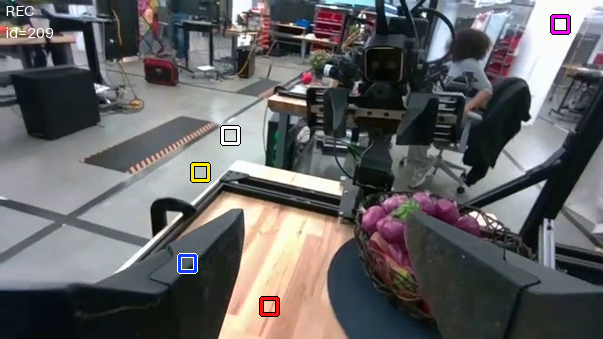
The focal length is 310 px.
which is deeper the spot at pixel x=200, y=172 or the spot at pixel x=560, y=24 spot at pixel x=560, y=24
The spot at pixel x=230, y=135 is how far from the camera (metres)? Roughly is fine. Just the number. 3.4
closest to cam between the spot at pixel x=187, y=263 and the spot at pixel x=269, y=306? spot at pixel x=187, y=263
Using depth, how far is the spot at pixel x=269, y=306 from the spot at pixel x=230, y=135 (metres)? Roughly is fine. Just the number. 3.1
